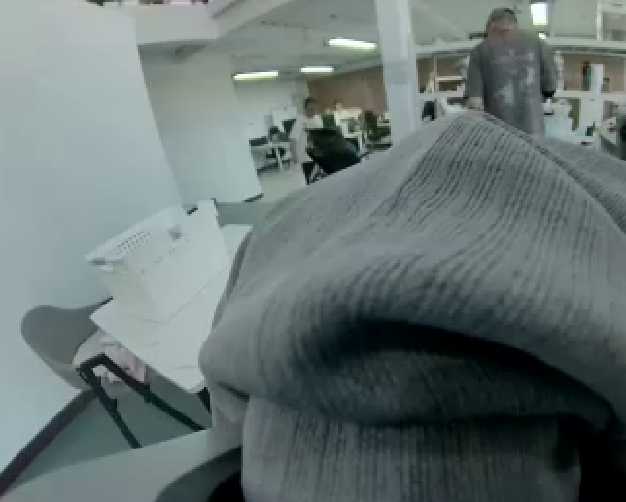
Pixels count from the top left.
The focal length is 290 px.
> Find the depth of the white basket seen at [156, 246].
784 millimeters
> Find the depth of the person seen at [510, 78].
1153 millimeters
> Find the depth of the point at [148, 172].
1908 millimeters
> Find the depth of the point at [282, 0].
2771 millimeters
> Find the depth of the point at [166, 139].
4640 millimeters
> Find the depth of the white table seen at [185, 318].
785 millimeters
